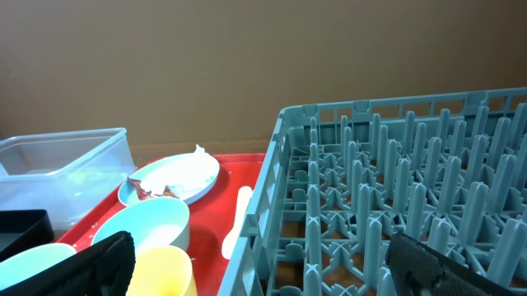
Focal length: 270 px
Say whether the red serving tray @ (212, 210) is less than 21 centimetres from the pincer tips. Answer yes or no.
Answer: No.
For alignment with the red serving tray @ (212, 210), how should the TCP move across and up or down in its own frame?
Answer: Left by 7.8 centimetres, down by 19.4 centimetres.
